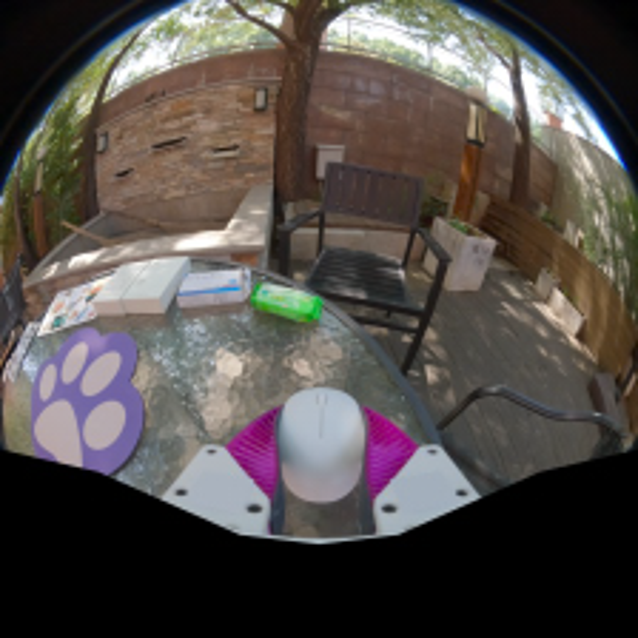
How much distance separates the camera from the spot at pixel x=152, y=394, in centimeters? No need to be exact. 20 cm
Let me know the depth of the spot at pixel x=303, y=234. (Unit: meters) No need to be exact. 1.92 m
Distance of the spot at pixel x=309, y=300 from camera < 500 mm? Yes
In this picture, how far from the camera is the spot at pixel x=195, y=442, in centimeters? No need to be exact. 17 cm
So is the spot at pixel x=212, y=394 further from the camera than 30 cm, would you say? No
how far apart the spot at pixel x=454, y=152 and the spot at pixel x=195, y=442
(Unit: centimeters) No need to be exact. 413 cm
